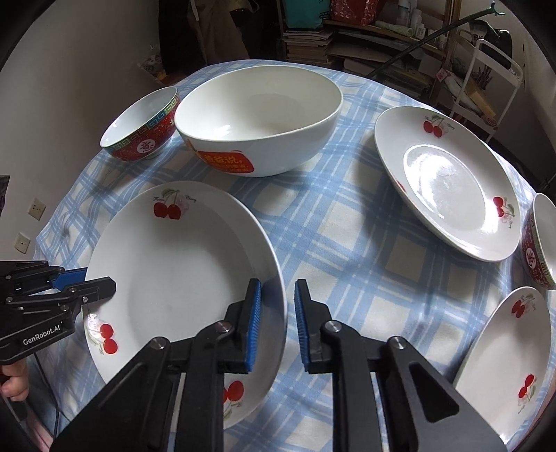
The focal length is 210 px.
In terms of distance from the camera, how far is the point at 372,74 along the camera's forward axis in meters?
0.58

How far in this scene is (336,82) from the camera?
0.792ft

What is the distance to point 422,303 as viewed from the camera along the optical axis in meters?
0.12

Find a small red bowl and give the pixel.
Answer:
(540,239)

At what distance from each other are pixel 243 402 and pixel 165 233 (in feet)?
0.45

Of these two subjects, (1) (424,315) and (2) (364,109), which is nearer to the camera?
(1) (424,315)

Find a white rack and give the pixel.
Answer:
[487,80]

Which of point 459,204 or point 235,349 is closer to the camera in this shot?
point 235,349

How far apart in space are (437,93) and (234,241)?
3.091 feet

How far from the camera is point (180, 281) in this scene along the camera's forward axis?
149 millimetres

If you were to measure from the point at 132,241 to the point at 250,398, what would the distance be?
0.507 ft

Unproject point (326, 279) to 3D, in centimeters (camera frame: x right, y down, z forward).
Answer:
(3.2, 3.2, 13.7)

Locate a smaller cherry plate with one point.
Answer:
(511, 358)

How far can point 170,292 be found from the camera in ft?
0.48

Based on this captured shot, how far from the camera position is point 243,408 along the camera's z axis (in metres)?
0.09

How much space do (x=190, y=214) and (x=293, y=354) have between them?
0.410 feet

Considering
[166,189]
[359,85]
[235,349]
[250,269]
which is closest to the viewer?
[235,349]

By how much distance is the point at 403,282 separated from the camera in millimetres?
130

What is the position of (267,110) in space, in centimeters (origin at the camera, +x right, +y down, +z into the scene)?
(-0.9, -11.8, 18.6)

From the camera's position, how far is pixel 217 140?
0.11m
